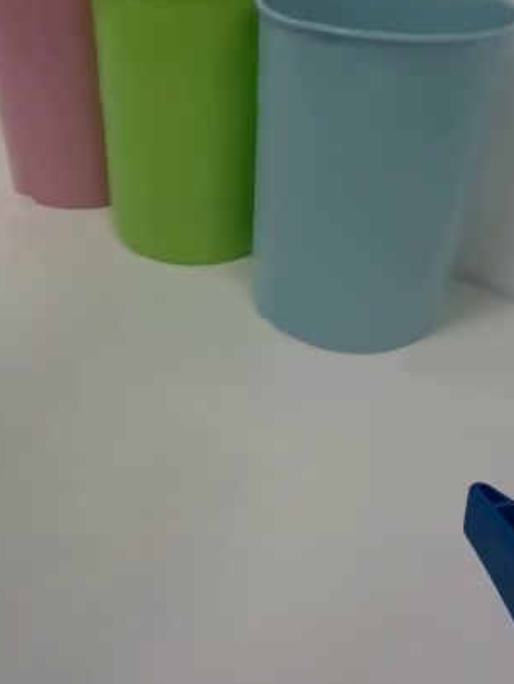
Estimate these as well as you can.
Could you estimate how far the light blue bin at (373, 169) is from the camera? Use centimetres.
39.7 centimeters
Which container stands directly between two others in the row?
The green one
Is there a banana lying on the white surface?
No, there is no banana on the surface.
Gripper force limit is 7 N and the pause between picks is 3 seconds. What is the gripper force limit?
7 N
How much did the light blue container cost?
Can't tell from the photo
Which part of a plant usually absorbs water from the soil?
The roots
Is the spot at pixel (479, 177) nearer to the point the photo was taken from than the spot at pixel (329, 518)? Answer yes or no.
no
